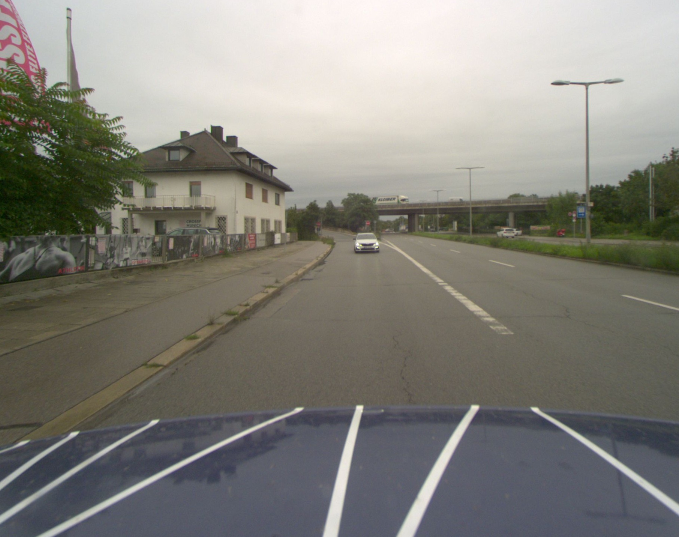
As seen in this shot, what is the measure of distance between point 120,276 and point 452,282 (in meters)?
9.76

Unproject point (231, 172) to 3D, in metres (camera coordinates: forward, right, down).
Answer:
(28.21, -8.85, -8.04)

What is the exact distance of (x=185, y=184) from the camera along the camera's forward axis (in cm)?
2893

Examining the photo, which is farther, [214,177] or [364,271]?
[214,177]

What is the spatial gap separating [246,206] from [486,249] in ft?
66.3

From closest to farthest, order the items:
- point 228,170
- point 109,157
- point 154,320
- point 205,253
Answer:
point 154,320, point 109,157, point 205,253, point 228,170

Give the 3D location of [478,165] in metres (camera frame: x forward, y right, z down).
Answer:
(36.85, 15.86, -11.69)

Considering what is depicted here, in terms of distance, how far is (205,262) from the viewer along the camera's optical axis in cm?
1592

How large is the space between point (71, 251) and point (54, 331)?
406 centimetres

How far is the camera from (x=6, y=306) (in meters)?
7.37

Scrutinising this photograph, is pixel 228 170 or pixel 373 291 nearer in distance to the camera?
pixel 373 291

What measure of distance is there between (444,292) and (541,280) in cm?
329

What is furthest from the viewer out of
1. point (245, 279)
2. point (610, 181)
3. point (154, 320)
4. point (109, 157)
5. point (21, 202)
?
point (610, 181)

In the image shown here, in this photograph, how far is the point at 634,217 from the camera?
127 feet

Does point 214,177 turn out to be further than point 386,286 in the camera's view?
Yes

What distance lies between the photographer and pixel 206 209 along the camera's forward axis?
90.5 feet

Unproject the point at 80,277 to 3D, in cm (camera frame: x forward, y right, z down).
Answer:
(933, -664, 17)

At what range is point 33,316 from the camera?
22.2 ft

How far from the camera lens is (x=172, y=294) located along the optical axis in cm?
908

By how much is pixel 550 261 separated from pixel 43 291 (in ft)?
54.1

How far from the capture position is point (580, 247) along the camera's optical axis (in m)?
15.0

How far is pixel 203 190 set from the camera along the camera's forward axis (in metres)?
28.7

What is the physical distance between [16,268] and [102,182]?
2.59 meters
